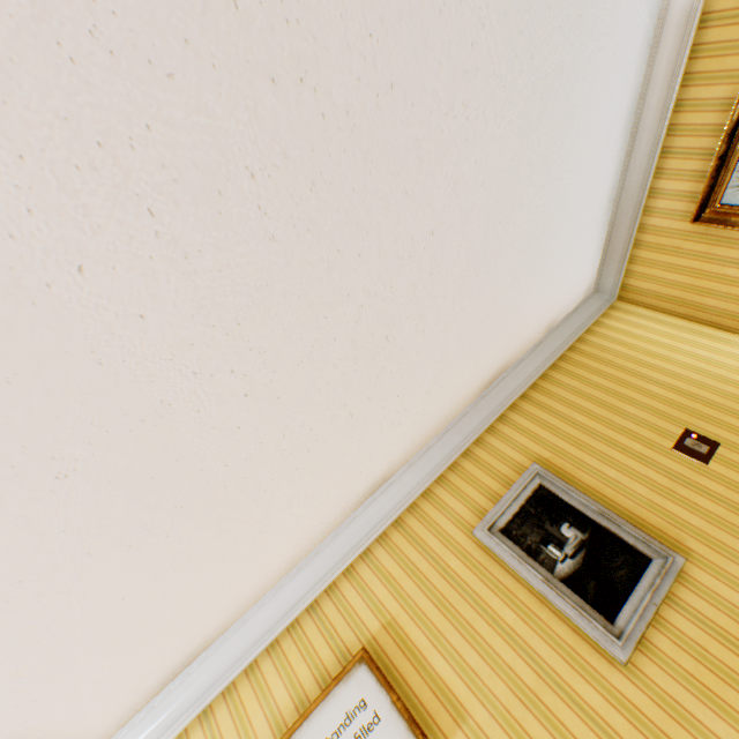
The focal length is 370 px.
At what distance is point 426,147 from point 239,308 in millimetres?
1186

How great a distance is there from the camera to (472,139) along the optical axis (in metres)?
1.96

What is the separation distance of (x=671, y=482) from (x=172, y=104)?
348 cm

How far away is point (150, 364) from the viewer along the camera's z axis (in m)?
1.39

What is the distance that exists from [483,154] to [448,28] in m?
0.61

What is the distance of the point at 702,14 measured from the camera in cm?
247

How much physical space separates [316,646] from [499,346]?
2.59 metres

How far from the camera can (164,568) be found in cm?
187

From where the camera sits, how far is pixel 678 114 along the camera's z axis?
2.83 meters

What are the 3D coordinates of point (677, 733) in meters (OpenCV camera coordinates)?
(1.49, 1.76, 1.79)

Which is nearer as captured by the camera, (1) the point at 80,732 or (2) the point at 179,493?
(2) the point at 179,493

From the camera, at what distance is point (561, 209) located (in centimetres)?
289

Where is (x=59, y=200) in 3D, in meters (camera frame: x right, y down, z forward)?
(-0.87, -0.48, 1.04)

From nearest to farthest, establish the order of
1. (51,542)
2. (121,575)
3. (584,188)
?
(51,542) → (121,575) → (584,188)

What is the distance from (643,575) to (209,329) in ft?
9.14

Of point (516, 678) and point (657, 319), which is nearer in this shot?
point (516, 678)

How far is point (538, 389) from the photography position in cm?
340

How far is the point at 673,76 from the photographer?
8.88ft

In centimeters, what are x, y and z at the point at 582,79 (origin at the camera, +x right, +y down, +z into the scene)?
(135, -184, 234)

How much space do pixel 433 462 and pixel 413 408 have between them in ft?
1.94

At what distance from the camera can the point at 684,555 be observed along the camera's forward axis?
2.28 metres

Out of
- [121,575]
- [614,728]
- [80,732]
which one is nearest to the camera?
[121,575]

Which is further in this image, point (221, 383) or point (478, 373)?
point (478, 373)
